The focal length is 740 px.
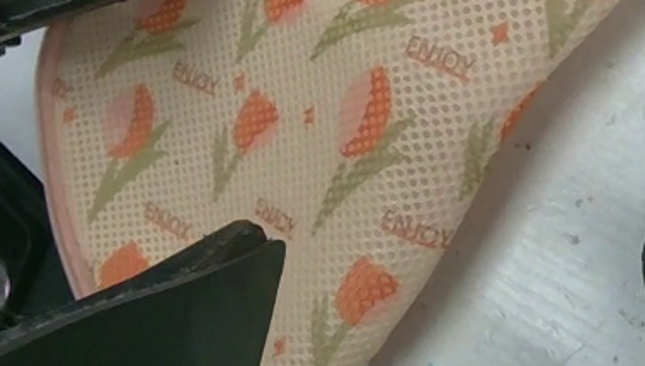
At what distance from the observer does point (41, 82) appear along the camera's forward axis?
315mm

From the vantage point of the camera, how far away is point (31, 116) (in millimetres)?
417

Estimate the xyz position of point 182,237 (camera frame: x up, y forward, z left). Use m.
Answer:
(-0.019, 0.285, 0.048)

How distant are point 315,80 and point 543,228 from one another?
3.42 inches

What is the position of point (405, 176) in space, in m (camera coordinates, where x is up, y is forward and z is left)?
(0.002, 0.213, -0.025)

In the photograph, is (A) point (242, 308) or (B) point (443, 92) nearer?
(A) point (242, 308)

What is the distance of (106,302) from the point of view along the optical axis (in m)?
0.11

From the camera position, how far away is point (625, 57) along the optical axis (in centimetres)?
20.2

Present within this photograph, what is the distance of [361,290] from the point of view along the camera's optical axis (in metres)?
0.22

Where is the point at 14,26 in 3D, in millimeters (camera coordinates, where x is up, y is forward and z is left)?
(48, 244, 91)

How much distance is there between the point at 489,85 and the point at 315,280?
0.269 feet

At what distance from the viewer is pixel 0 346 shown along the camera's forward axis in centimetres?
9.4

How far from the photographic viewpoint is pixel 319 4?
0.24 meters

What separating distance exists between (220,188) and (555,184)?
12.0cm

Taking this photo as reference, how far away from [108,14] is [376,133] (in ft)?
0.44

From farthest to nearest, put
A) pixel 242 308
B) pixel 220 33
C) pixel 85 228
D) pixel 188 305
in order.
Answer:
1. pixel 85 228
2. pixel 220 33
3. pixel 242 308
4. pixel 188 305

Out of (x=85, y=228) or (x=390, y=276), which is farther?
(x=85, y=228)

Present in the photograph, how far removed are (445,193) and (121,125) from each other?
14.5 cm

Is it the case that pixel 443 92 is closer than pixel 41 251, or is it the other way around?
pixel 443 92

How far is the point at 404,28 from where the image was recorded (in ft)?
0.70

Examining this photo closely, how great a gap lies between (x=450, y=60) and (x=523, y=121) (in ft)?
0.12

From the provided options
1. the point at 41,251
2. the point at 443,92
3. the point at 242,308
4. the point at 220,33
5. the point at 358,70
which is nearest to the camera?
the point at 242,308

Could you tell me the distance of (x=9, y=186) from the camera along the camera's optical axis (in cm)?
41.5
